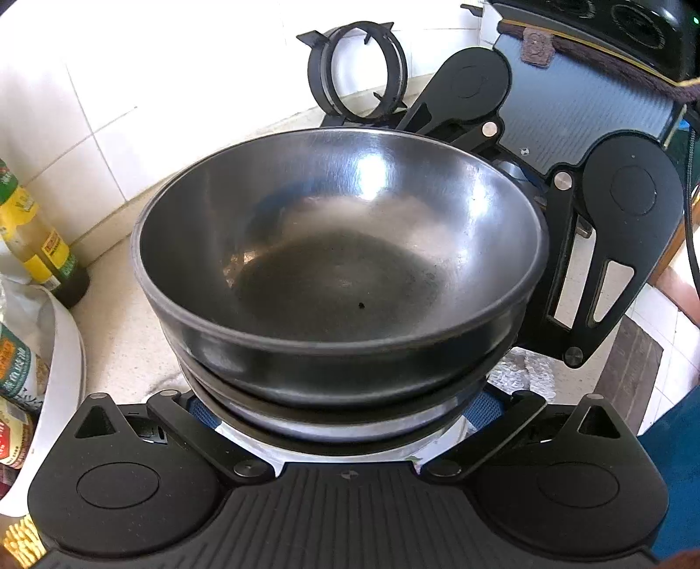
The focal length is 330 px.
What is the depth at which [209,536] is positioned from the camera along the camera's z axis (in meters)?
0.038

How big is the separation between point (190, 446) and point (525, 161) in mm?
139

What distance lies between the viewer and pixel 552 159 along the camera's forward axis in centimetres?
9.3

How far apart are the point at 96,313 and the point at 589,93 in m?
0.462

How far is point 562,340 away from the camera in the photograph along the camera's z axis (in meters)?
0.095

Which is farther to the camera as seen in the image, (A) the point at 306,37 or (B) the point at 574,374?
(A) the point at 306,37

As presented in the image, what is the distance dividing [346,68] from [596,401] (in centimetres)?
61.5

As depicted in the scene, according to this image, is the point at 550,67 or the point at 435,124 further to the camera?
the point at 435,124

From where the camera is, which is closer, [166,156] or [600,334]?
[600,334]

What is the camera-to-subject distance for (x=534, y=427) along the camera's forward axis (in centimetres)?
7.8

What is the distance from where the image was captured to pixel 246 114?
0.427 m

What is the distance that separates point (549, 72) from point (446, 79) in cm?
4.9

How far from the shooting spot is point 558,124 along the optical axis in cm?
8.9

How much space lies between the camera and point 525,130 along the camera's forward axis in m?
0.098

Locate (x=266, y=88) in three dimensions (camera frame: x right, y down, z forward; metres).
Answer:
(-0.127, -0.319, 0.421)

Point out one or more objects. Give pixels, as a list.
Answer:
- black stove ring (359, 70)

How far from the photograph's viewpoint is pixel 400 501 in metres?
0.049

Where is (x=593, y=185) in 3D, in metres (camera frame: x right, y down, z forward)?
(0.083, -0.037, 0.083)
